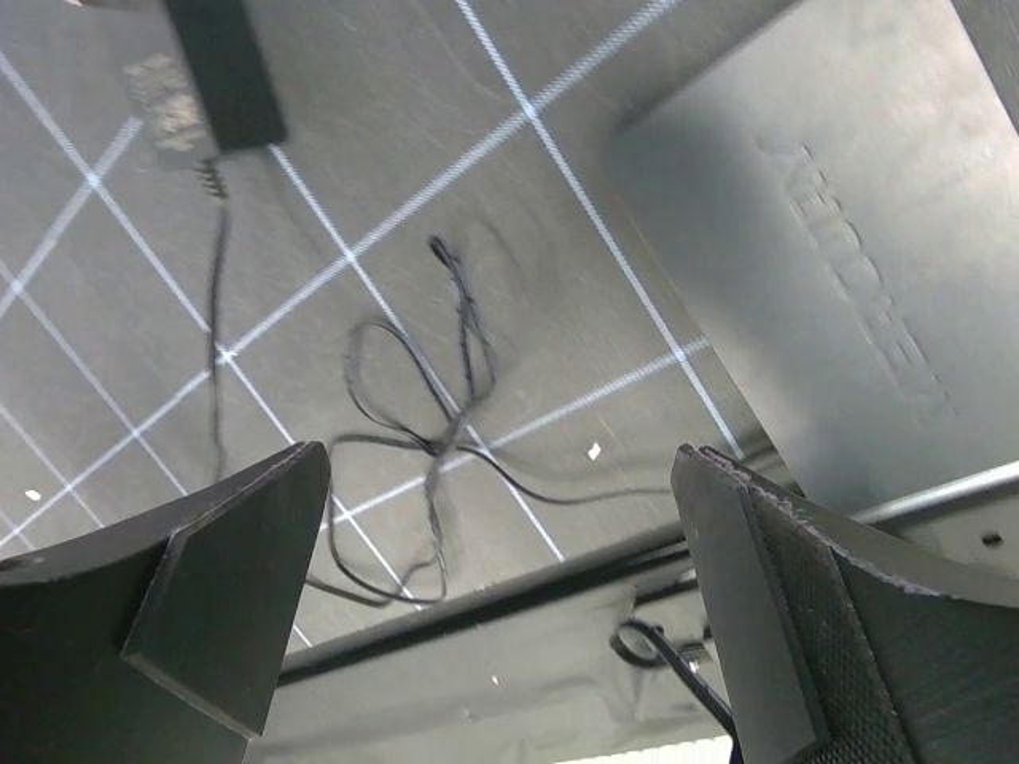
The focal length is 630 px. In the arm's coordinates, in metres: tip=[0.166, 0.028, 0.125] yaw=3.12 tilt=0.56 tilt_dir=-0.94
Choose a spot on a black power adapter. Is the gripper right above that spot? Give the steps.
Black power adapter: at (185, 54)
Going straight down, the gripper lands at: (610, 310)
Gap right in the picture ~ -0.151 m
Gap up in the picture ~ 0.091 m
Picture right, in the arm's axes = (cos(yaw), sin(yaw)) = (cos(3.12), sin(3.12)) = (-1.000, 0.022)
Picture up, in the arm's axes = (-sin(yaw), cos(yaw)) = (-0.022, -1.000)
Move = gap right * picture right + gap up * picture up = -0.151 * (-1.000, 0.022) + 0.091 * (-0.022, -1.000) = (0.149, -0.094) m
Target = tip + move = (0.166, 0.028) + (0.149, -0.094) = (0.315, -0.066) m
Length of the move = sqrt(0.149**2 + (-0.094)**2) = 0.176 m
Lined up (within 0.02 m)? 0.176 >= 0.02, so no
